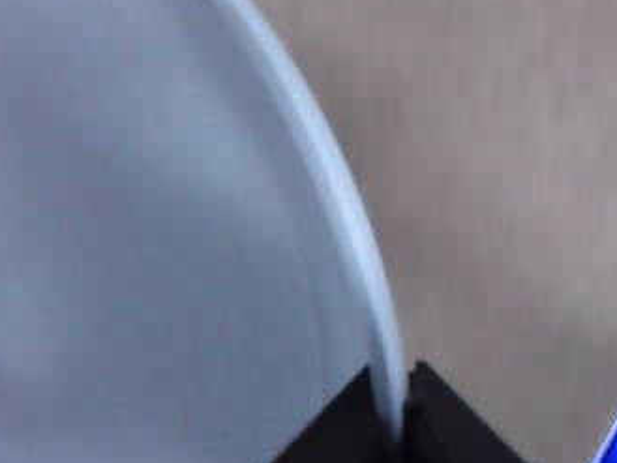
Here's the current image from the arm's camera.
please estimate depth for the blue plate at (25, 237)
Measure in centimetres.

Around 18.6 cm.

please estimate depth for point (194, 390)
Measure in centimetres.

Around 17.1 cm.

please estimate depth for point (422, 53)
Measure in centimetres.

Around 48.1 cm.

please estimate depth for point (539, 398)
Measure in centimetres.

Around 42.0 cm.

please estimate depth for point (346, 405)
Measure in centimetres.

Around 11.3 cm.

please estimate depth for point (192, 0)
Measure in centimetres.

Around 13.3 cm.

